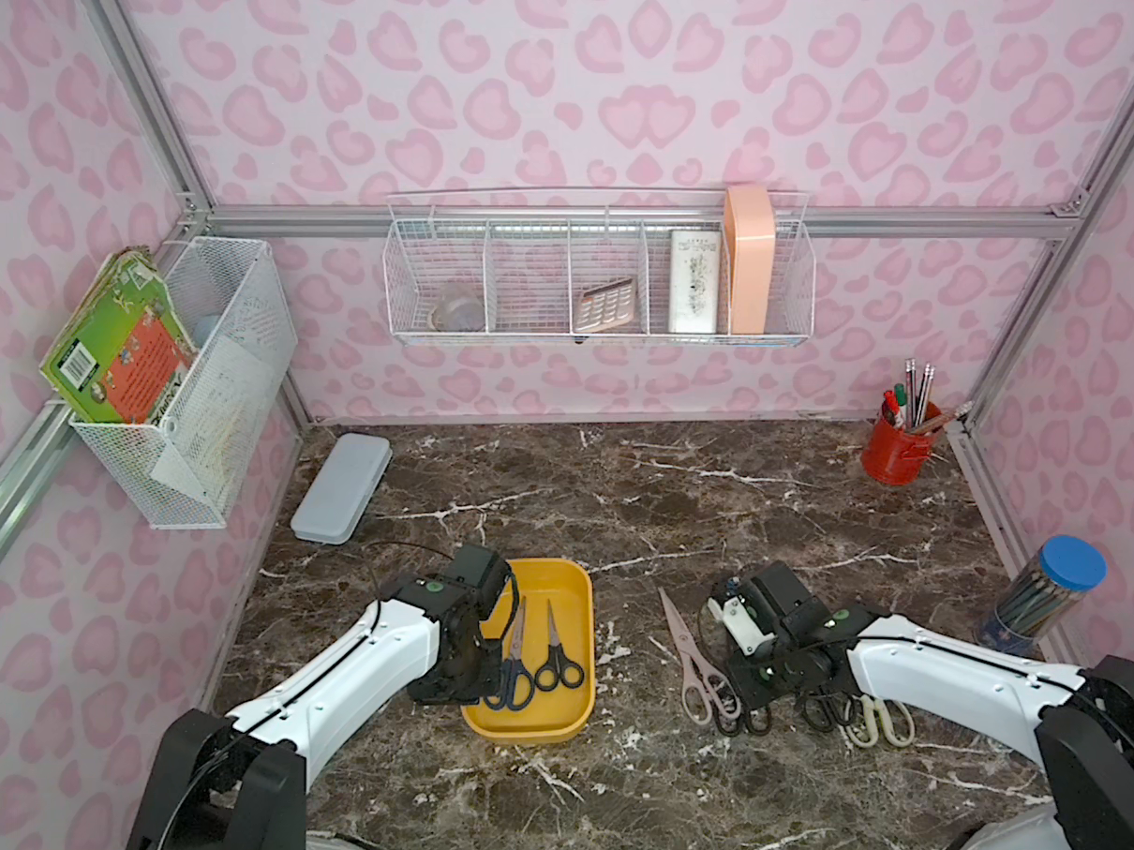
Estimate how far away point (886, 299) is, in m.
1.10
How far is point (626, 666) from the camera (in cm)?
93.9
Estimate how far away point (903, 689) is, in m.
0.59
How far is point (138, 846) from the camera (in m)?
0.44
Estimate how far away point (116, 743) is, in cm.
81.9
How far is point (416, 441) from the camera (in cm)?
121.3
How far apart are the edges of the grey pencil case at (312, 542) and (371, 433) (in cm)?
21.2
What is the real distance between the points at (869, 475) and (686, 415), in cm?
32.4
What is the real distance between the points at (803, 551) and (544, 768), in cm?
48.9
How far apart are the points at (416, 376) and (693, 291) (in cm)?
51.8
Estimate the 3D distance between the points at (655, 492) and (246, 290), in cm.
64.3
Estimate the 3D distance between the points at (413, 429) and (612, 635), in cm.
52.8
